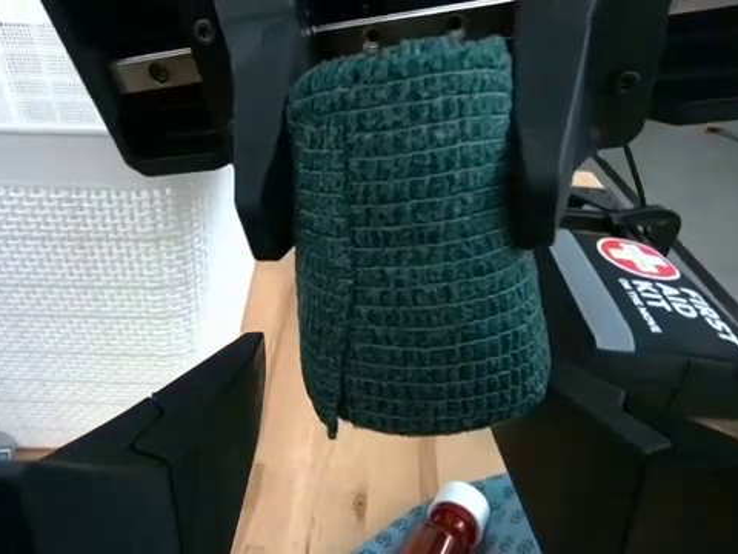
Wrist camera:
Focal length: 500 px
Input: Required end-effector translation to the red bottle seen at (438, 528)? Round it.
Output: Right: 4 centimeters, down: 15 centimeters, forward: 10 centimeters
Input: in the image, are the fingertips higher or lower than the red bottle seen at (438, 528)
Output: Higher
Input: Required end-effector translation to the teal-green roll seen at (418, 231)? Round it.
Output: Right: 0 centimeters, up: 4 centimeters, back: 2 centimeters
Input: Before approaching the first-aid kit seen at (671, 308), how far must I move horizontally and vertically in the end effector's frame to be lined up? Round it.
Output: Right: 23 centimeters, down: 9 centimeters
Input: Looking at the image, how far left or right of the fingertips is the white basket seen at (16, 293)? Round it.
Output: Left: 16 centimeters
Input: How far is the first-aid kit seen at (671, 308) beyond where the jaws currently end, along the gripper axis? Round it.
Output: 23 centimeters
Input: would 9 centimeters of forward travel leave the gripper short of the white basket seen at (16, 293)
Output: Yes
